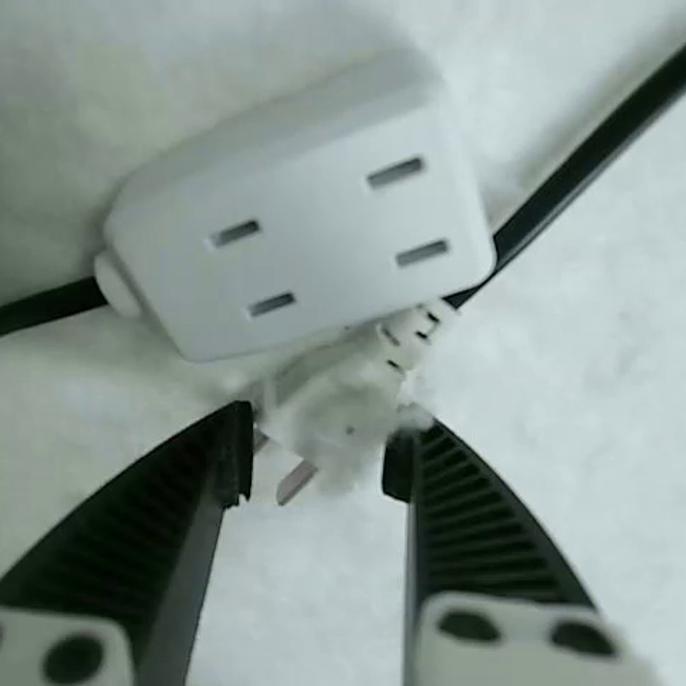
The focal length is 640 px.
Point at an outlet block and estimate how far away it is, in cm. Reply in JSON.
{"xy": [297, 215], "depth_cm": 8.3}
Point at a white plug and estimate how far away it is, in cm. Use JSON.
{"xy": [337, 419], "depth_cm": 11.7}
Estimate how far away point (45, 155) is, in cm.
10.0
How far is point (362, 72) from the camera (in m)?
0.088
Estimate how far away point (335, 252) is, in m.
0.086
